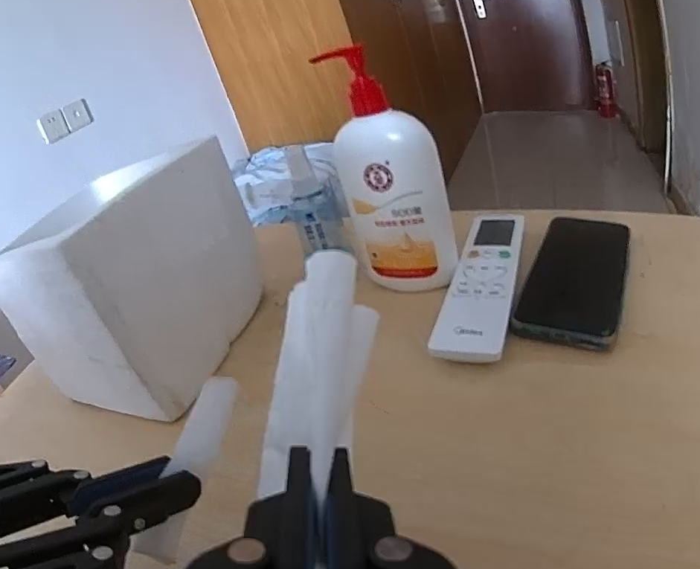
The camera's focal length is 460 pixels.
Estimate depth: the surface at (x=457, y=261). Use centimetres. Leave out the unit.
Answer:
36.1
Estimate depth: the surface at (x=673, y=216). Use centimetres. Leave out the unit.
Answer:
37.3
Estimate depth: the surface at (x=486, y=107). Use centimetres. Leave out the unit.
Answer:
372.2
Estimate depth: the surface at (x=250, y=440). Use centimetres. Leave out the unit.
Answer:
28.1
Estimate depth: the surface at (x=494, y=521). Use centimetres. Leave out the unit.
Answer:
19.2
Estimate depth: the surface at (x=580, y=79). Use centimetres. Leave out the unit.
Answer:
323.7
